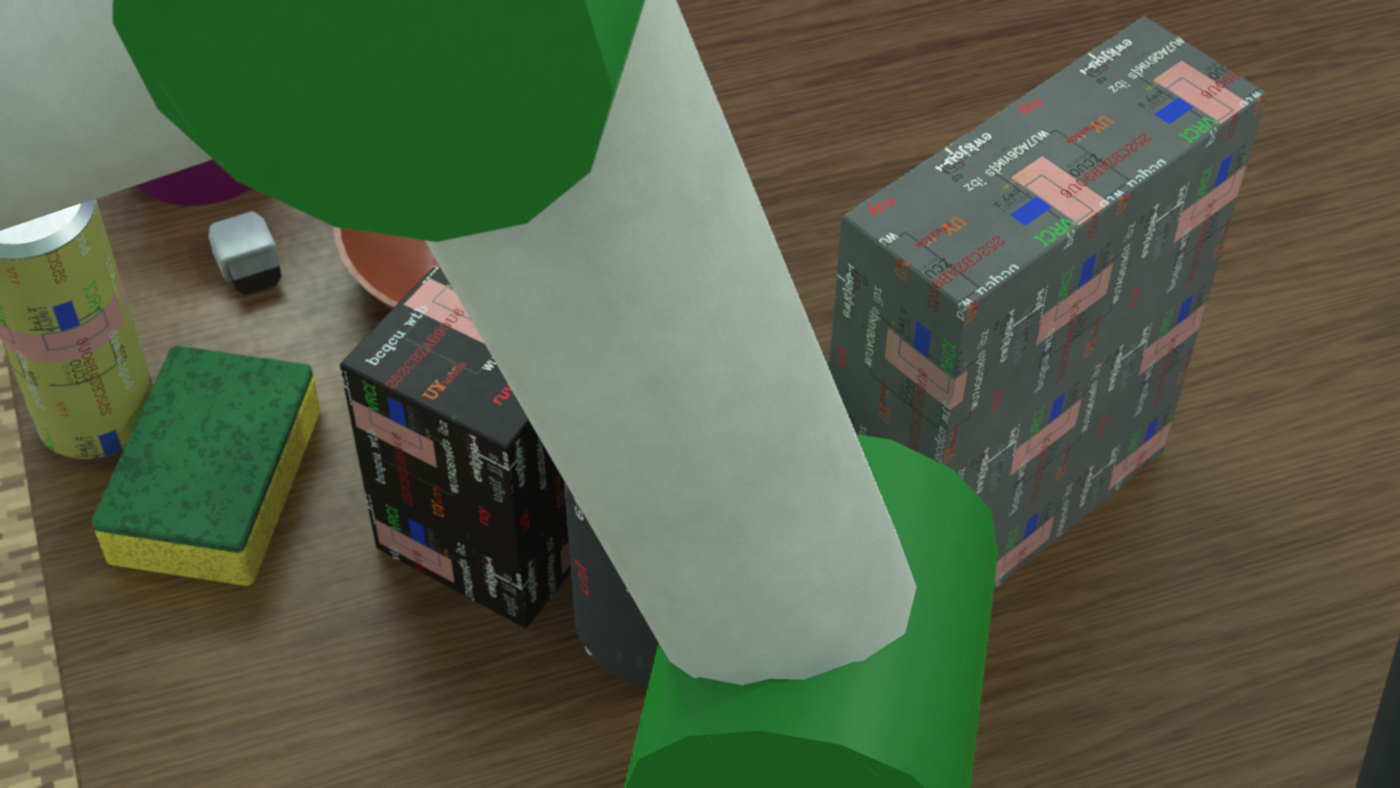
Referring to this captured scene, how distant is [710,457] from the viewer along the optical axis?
478 millimetres

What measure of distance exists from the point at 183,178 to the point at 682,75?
1.968ft

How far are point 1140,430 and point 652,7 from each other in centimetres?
49.1

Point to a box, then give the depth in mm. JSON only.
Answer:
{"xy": [454, 458], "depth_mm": 768}

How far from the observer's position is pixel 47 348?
828 mm

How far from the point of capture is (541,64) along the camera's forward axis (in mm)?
367

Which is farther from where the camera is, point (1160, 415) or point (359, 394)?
point (1160, 415)

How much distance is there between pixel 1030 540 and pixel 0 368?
5.161 ft

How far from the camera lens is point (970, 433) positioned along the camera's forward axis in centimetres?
73.0

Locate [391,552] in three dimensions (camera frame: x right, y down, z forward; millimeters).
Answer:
(-129, 66, 853)

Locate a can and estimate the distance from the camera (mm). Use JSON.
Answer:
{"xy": [71, 333], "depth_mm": 825}

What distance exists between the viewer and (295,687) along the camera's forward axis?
0.82 meters

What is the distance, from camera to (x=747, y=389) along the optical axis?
18.56 inches

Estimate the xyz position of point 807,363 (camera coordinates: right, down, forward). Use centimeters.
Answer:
(2.6, -0.7, 49.2)

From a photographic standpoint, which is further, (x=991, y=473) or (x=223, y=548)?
(x=223, y=548)

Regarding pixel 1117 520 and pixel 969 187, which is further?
pixel 1117 520

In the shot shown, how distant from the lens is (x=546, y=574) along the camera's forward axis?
0.83m

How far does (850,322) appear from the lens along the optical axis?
725 mm

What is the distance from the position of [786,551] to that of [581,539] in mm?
261
